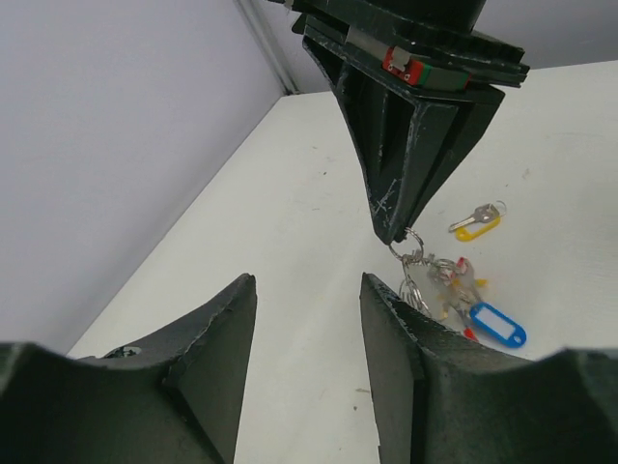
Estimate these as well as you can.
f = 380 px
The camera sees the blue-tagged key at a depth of 335 mm.
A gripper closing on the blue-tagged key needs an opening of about 21 mm.
